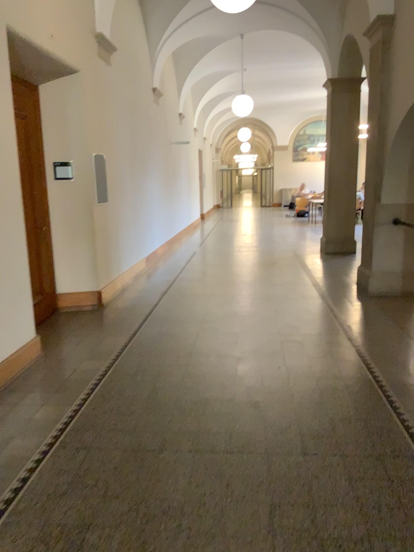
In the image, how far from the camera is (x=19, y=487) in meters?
2.29

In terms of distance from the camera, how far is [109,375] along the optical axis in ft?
11.9

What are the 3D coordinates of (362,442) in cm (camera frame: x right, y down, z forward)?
(90, 99, 264)

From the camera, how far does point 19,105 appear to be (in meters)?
4.70

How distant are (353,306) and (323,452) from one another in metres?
2.69

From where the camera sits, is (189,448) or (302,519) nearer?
(302,519)

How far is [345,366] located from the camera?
3.67 meters

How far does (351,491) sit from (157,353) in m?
2.15

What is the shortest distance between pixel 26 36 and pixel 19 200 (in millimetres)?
1431

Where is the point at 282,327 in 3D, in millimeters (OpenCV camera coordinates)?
(755, 572, 4543)

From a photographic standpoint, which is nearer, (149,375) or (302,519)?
(302,519)

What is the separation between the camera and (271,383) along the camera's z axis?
11.1 feet

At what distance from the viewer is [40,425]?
2906 millimetres

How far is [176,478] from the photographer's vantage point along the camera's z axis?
233 centimetres

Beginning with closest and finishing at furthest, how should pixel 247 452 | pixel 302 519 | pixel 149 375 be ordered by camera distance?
pixel 302 519 < pixel 247 452 < pixel 149 375

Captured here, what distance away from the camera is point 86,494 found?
2.23 m

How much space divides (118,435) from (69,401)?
2.23 feet

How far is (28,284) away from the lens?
3.71m

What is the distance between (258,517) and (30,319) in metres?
2.43

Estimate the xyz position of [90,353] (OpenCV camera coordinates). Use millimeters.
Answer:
(-1034, 749, 4113)

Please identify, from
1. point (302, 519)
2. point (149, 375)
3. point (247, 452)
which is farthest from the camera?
point (149, 375)

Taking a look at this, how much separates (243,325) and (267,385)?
129 centimetres
